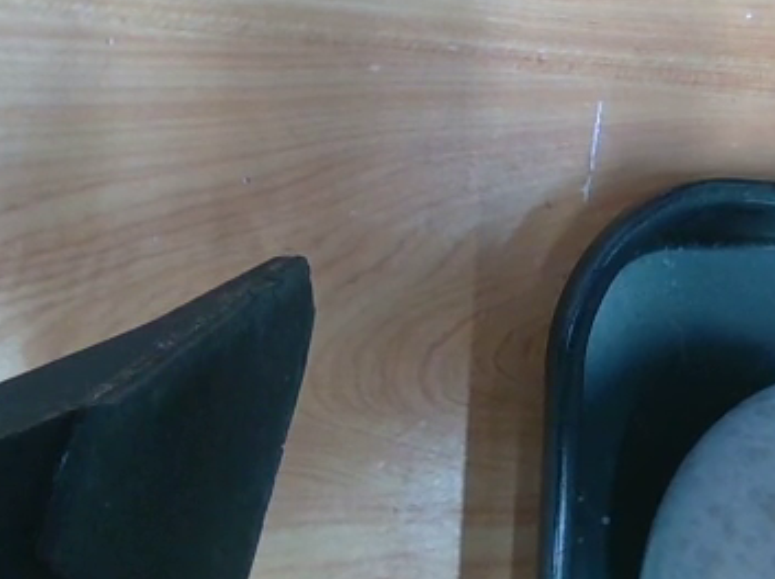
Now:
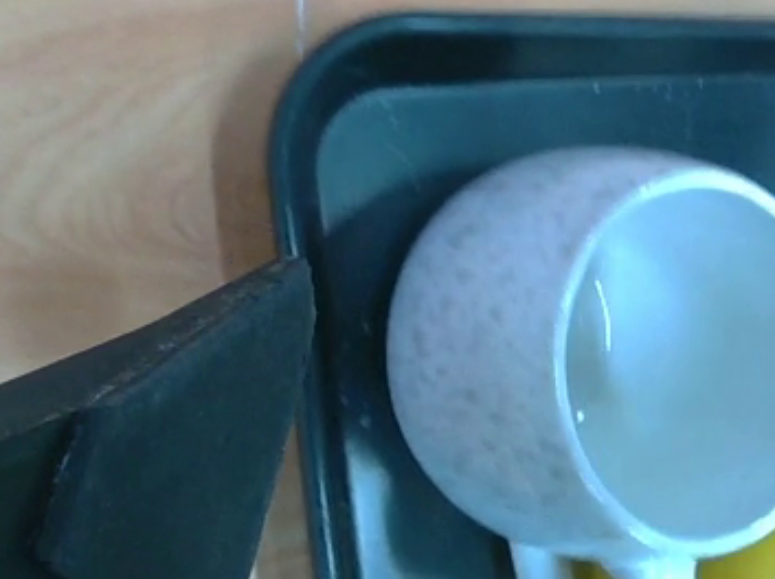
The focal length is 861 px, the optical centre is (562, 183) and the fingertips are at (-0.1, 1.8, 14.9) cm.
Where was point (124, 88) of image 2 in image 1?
[394, 227]
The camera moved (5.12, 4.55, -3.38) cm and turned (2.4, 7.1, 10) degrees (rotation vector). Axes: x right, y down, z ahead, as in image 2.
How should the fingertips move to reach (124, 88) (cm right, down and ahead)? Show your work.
Same point in image 1: (394, 227)
Lens distortion: small
Corrected for the turn = (394, 227) rotated by (-2.4, -7.1, -10) degrees = (294, 304)
Shift in y = 304 - 88 = 216 px
Pixels from centre = 304 - 183 = 121 px
Depth = (focal length * move down - pixels from centre * move ahead) / shift = (861 * 4.55 - 121 * (-3.38)) / 216 = (3917.55 - (-408.98)) / 216 = 4326.53 / 216 = 20.0 cm
Right of the camera = (x - centre x) * depth / focal length = (124 - 562) * 20.0 / 861 = -10.2 cm
Down from the camera = (y - centre y) * depth / focal length = (88 - 183) * 20.0 / 861 = -2.2 cm
Offset = (right, down, depth) - fingertips = (-10.2, -2.2, 20.0) - (-0.1, 1.8, 14.9) = (-10.1, -4.0, 5.1) cm
Would closing now pinch that exact spot? no
